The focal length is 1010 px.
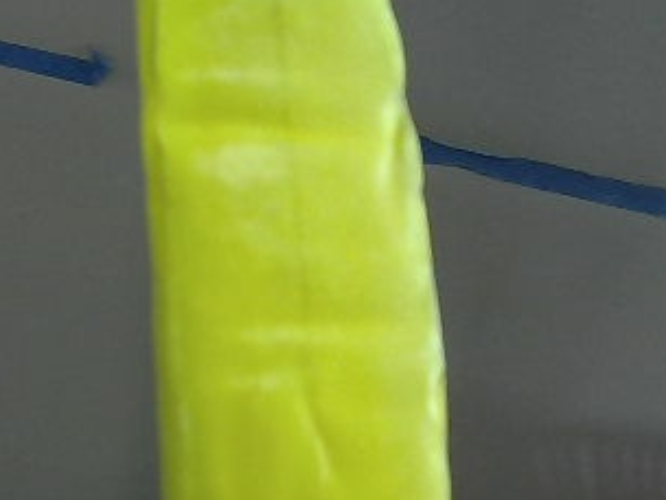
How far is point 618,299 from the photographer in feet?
1.267

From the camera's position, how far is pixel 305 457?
0.405 feet

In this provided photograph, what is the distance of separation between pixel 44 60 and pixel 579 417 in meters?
0.250

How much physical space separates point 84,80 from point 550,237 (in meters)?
0.193

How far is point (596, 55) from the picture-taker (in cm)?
38.3

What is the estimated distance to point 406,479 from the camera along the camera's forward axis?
12.7 cm

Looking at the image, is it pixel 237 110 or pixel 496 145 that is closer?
pixel 237 110

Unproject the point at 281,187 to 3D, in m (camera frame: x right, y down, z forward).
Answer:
(-0.006, -0.008, 0.128)

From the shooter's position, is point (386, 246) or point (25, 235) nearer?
point (386, 246)

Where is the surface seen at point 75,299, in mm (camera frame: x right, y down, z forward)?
(-105, 21, 408)

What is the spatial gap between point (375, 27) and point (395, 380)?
4.5 centimetres

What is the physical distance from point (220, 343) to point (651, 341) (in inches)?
11.41

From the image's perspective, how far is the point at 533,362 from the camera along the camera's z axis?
390 mm

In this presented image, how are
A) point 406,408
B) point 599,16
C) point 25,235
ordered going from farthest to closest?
point 25,235 > point 599,16 > point 406,408

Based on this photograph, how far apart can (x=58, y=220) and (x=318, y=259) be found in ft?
0.990

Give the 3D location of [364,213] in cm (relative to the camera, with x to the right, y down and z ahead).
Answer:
(0.4, -0.5, 13.0)

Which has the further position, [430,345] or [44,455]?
[44,455]

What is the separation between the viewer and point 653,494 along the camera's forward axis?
38.7cm

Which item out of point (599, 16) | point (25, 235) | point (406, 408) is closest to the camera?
point (406, 408)

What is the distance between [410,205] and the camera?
134mm

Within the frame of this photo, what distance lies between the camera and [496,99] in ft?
1.271

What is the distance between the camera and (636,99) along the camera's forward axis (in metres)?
0.382

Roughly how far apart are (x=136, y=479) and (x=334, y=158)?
0.308 m
